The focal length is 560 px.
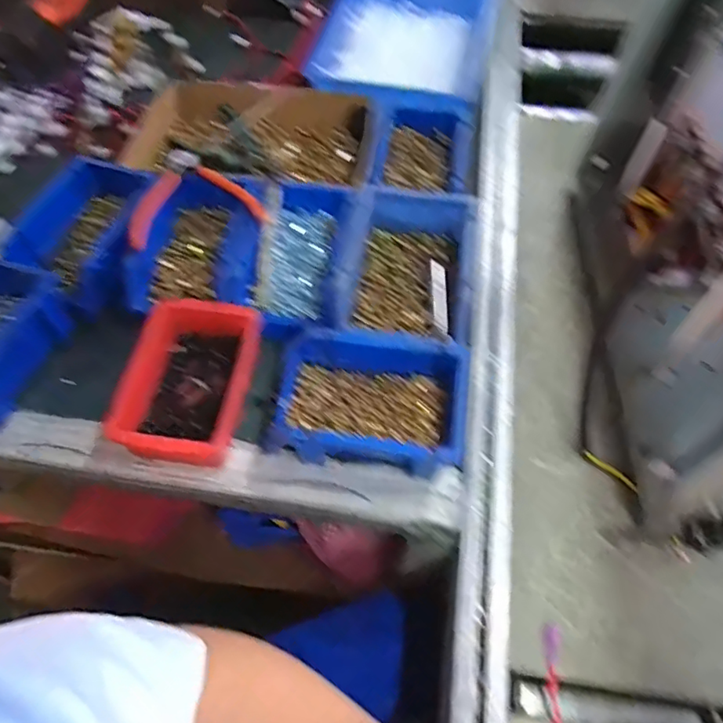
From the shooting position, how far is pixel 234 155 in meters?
0.675

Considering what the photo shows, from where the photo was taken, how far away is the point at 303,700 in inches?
10.67

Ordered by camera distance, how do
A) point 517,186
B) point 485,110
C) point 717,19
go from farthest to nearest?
point 485,110 → point 517,186 → point 717,19

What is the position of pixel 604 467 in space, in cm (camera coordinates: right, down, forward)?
(22.4, 9.8, 51.9)

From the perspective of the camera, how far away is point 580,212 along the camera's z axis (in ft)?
2.265

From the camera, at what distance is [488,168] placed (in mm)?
733

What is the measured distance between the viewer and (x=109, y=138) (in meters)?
0.744

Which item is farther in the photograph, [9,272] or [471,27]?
[471,27]

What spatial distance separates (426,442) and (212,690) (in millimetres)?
257

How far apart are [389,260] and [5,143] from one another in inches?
20.09

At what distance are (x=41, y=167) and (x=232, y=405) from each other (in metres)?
0.471

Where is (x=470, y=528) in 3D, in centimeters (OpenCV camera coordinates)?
(9.6, 14.6, 49.3)

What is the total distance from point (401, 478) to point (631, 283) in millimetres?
342

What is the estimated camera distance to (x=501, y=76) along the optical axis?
0.853 metres

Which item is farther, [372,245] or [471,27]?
[471,27]

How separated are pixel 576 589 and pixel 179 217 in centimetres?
51.3

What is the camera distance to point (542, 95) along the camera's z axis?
868mm

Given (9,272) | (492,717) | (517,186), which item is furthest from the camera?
(517,186)

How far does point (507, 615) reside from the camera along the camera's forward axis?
0.459 metres

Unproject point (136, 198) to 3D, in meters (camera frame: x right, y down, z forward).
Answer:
(-0.228, -0.165, 0.570)

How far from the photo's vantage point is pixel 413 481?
47.9 centimetres

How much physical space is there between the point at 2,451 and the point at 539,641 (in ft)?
1.572

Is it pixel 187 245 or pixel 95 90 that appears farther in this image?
pixel 95 90
